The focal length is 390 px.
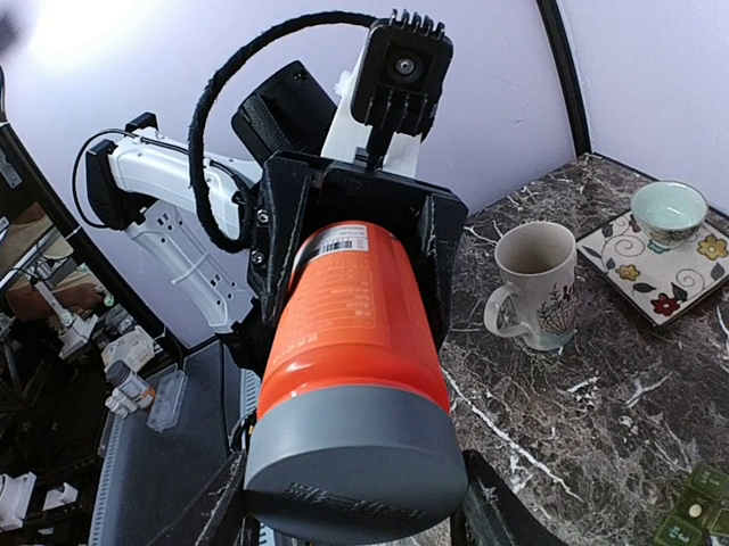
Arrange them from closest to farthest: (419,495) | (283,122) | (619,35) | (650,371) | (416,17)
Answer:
1. (419,495)
2. (416,17)
3. (283,122)
4. (650,371)
5. (619,35)

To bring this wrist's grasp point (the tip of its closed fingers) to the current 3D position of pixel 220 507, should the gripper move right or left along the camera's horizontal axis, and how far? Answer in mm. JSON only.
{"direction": "left", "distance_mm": 28}

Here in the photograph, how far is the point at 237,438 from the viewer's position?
54.7cm

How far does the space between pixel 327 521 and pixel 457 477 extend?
3.3cm

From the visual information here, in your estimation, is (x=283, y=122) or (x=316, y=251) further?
(x=283, y=122)

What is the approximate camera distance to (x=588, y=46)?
1.875ft

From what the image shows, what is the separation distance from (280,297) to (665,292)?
50.3 centimetres

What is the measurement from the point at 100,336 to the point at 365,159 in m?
1.238

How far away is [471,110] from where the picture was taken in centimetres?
67.9

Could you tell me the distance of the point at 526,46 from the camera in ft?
2.085

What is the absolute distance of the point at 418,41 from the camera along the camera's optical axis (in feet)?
0.447

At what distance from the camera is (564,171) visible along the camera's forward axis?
70.2cm

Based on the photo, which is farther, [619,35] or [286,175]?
[619,35]

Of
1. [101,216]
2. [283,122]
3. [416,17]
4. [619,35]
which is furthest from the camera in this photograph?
[619,35]

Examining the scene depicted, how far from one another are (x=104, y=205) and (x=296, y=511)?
43.9 cm

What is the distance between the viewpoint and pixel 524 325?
422 mm

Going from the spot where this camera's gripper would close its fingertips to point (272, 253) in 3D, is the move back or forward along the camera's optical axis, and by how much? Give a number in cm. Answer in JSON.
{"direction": "forward", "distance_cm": 4.0}

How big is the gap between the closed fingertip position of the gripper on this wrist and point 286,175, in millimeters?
120

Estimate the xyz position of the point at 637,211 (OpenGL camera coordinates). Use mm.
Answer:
(396, 88, -442)

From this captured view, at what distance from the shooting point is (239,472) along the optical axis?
80 mm

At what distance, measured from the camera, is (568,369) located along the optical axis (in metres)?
0.405

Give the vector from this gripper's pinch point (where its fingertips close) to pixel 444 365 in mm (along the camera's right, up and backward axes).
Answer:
(120, -70, -404)

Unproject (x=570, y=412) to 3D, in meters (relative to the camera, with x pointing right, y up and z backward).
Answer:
(0.238, -0.152, -0.366)

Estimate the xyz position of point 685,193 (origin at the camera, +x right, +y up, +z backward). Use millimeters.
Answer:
(481, 116, -417)

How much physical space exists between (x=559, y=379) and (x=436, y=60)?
1.290 ft

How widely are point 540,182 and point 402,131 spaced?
25.87 inches
